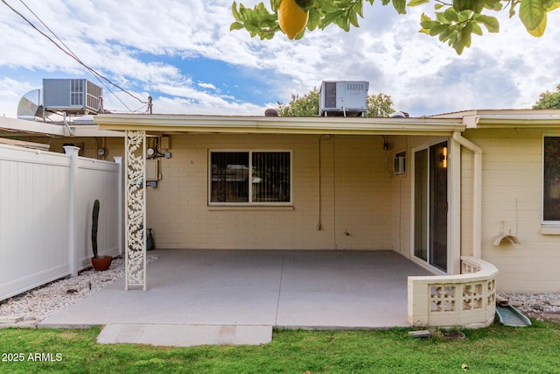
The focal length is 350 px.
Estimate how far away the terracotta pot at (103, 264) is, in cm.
580.5
